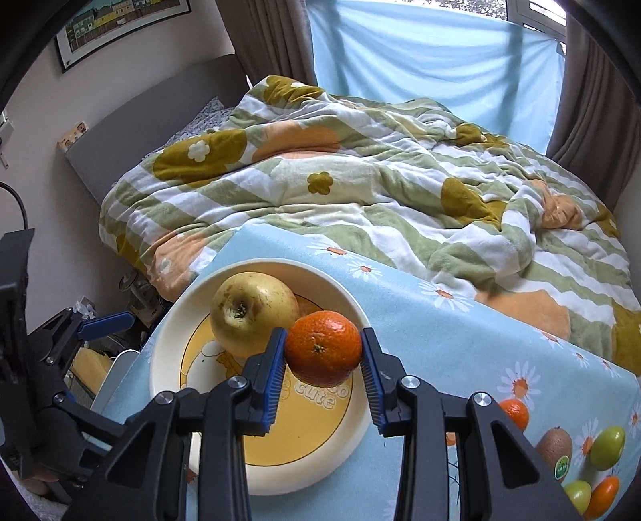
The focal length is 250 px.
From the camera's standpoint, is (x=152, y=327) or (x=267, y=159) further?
(x=152, y=327)

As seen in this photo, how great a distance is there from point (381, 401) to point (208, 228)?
25.36 inches

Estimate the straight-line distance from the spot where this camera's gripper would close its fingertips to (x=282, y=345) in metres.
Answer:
0.03

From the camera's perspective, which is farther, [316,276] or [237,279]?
[316,276]

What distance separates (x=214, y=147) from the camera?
25.74 inches

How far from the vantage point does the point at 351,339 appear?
106mm

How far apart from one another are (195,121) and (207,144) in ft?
1.61

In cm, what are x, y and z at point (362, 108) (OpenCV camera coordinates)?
(14.0, -56.1, 68.7)

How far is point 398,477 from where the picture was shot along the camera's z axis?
0.444 feet

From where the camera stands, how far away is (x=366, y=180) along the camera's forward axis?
557mm

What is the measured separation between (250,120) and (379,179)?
579 millimetres

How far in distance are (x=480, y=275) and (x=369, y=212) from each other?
0.924ft

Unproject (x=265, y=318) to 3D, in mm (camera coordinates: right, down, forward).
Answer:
(-38, 30, 163)

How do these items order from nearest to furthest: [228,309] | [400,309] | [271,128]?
[228,309] < [400,309] < [271,128]

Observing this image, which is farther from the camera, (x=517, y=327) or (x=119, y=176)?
(x=119, y=176)

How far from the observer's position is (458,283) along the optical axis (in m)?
0.35

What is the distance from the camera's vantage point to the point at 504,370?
0.16 m

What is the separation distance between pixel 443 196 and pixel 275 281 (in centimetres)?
48.3

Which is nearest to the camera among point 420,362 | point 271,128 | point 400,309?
point 420,362

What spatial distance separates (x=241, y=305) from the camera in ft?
0.55

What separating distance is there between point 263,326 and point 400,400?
4.39 inches

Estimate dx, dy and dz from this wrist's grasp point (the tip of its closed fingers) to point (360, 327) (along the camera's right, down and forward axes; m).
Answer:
(0.028, 0.003, 0.047)

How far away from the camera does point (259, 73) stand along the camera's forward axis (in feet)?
3.37

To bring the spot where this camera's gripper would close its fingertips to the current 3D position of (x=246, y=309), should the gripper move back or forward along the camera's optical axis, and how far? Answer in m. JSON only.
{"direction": "forward", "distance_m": 0.037}

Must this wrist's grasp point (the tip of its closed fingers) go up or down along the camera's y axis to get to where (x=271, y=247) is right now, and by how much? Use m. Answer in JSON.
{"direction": "up", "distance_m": 0.067}

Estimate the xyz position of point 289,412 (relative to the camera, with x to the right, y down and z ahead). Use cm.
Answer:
(-2.5, 11.0, 17.2)

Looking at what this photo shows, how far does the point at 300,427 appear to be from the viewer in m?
0.16
